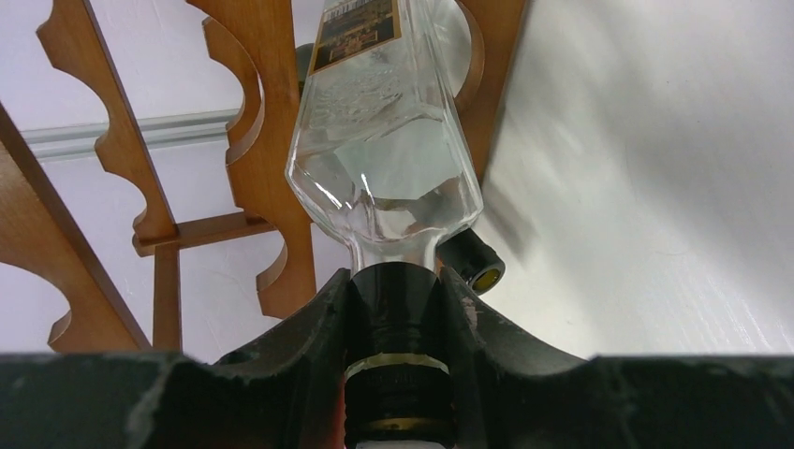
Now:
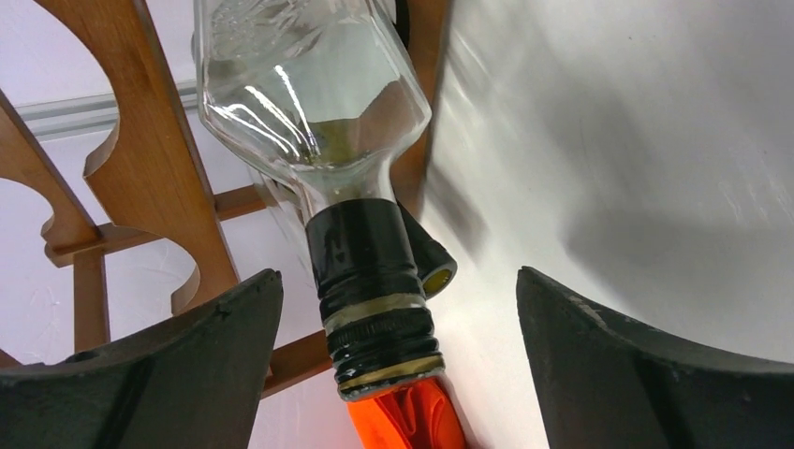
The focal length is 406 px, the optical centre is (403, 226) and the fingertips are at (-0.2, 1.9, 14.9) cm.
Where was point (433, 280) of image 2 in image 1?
[484, 278]
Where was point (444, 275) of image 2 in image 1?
[493, 275]
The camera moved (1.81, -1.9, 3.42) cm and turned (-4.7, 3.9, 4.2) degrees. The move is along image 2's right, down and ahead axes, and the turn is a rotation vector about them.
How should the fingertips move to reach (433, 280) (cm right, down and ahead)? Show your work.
Match in image 1: (484, 278)
Lens distortion: small
Without the rotation = (484, 278) rotated by (4.7, -3.9, -4.2) degrees = (457, 239)
Parallax in y = 239 - 280 = -41 px
Pixels from centre = 239 - 226 = 13 px
Depth = (focal length * move down - pixels from centre * move ahead) / parallax = (406 * (-1.9) - 13 * 3.42) / (-41) = (-771.4 - 44.46) / (-41) = -815.86 / (-41) = 19.9 cm
Right of the camera = (x - centre x) * depth / focal length = (433 - 403) * 19.9 / 406 = 1.5 cm
Down from the camera = (y - centre y) * depth / focal length = (280 - 226) * 19.9 / 406 = 2.6 cm
Offset = (right, down, depth) - fingertips = (1.5, 2.6, 19.9) - (-0.2, 1.9, 14.9) = (1.7, 0.7, 5.0) cm
Between the fingers? no
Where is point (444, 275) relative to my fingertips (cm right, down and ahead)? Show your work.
Match in image 1: (493, 275)
Lens distortion: small
Without the rotation = (493, 275) rotated by (4.7, -3.9, -4.2) degrees = (466, 235)
Parallax in y = 235 - 275 = -40 px
Pixels from centre = 235 - 226 = 9 px
Depth = (focal length * move down - pixels from centre * move ahead) / parallax = (406 * (-1.9) - 9 * 3.42) / (-40) = (-771.4 - 30.78) / (-40) = -802.18 / (-40) = 20.1 cm
Right of the camera = (x - centre x) * depth / focal length = (444 - 403) * 20.1 / 406 = 2.0 cm
Down from the camera = (y - centre y) * depth / focal length = (275 - 226) * 20.1 / 406 = 2.4 cm
Offset = (right, down, depth) - fingertips = (2.0, 2.4, 20.1) - (-0.2, 1.9, 14.9) = (2.2, 0.5, 5.2) cm
Between the fingers? no
